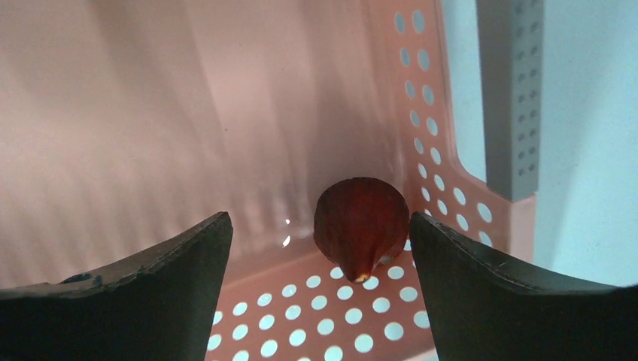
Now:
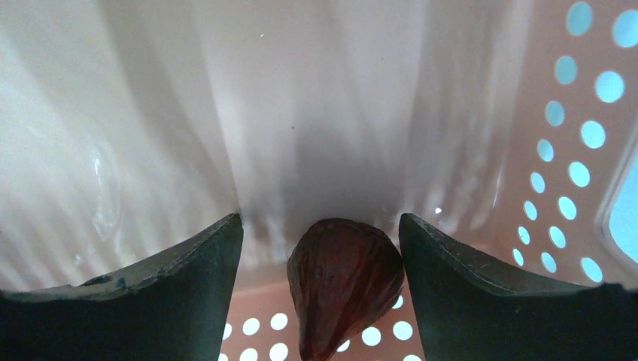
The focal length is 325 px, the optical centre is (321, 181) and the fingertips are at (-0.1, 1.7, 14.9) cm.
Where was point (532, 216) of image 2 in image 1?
[423, 173]
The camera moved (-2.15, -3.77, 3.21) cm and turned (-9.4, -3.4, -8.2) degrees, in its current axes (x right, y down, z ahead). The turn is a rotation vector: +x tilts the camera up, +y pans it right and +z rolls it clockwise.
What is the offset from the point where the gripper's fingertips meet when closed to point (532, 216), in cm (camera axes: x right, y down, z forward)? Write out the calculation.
Same point in image 1: (423, 173)
Lens distortion: small
With the camera's turn undone = (423, 173) rotated by (9.4, 3.4, 8.2) degrees = (450, 135)
Parallax in x = 450 - 532 = -82 px
Pixels from centre = 450 - 321 = 129 px
Depth = (focal length × move right - pixels from centre × move ahead) / parallax = (325 × (-2.15) - 129 × 3.21) / (-82) = (-698.75 - 414.09) / (-82) = -1112.84 / (-82) = 13.6 cm
Right of the camera = (x - centre x) × depth / focal length = (532 - 321) × 13.6 / 325 = 8.8 cm
Down from the camera = (y - centre y) × depth / focal length = (216 - 181) × 13.6 / 325 = 1.5 cm
From the fingertips = (right, down, depth) - fingertips = (8.8, 1.5, 13.6) - (-0.1, 1.7, 14.9) = (8.9, -0.2, -1.3) cm
Between the fingers? no
